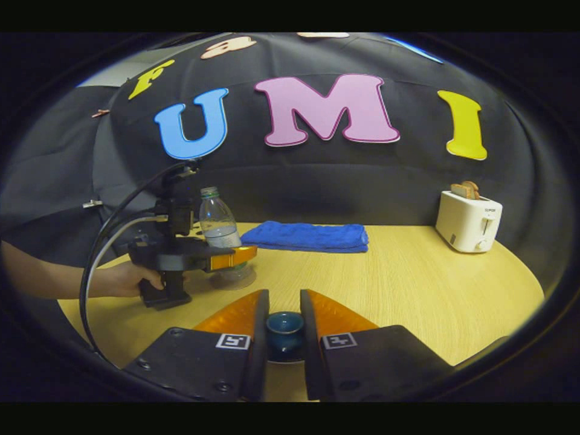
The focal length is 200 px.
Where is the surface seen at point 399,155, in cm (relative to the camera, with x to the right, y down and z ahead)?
(32.1, -20.7, 47.7)

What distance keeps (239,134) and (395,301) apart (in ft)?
2.105

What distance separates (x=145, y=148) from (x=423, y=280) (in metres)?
1.081

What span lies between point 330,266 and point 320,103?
19.58 inches

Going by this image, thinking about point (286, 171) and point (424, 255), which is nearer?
point (424, 255)

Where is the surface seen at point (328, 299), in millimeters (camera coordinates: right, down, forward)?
(27, 64, 119)

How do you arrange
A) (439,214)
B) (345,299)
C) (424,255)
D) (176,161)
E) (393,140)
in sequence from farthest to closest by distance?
1. (176,161)
2. (439,214)
3. (393,140)
4. (424,255)
5. (345,299)

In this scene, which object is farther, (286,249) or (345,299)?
(286,249)

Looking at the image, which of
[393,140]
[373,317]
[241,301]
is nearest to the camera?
[241,301]

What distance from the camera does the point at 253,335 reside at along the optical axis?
0.075 meters

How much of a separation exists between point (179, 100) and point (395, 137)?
2.475ft

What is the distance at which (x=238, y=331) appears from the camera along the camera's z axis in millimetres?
77

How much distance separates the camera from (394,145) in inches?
18.38

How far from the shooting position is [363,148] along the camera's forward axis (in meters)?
0.496

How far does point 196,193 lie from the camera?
0.691 metres

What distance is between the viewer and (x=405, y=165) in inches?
19.14

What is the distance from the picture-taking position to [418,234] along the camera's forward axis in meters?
0.522

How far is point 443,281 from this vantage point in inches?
11.32

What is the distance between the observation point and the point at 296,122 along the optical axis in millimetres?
503

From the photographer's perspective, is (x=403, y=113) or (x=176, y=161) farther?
(x=176, y=161)

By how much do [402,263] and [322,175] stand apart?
0.358 meters

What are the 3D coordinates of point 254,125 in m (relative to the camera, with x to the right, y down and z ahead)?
(-0.106, -0.320, 0.527)

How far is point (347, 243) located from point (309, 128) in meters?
0.378
